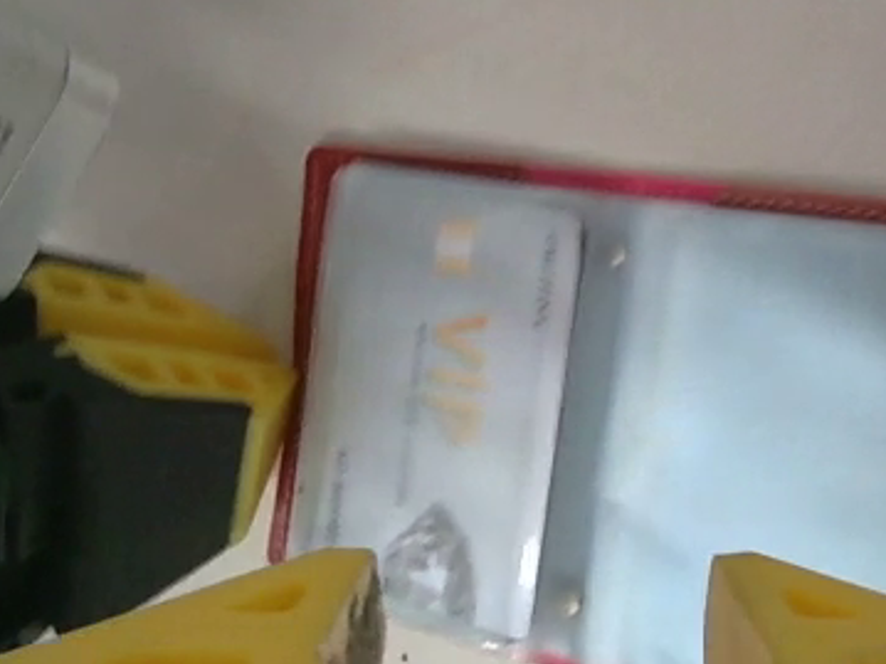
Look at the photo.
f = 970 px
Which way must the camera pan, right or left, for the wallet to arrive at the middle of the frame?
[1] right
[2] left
1
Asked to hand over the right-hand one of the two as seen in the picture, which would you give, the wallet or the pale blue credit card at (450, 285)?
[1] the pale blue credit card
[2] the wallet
2
